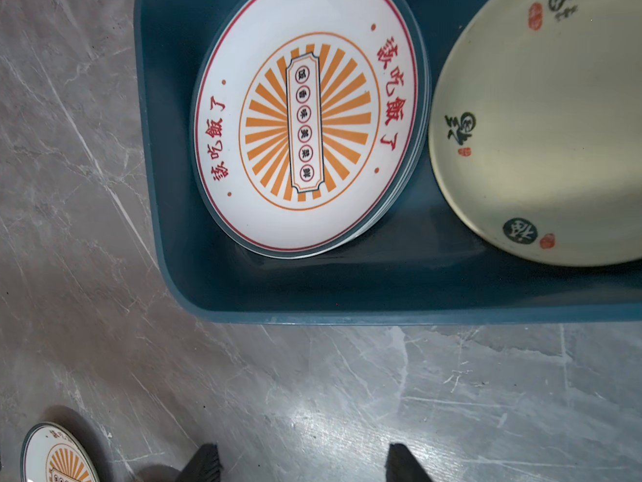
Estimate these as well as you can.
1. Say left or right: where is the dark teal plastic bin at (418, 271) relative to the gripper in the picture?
right
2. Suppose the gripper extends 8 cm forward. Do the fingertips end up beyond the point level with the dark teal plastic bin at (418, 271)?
No.
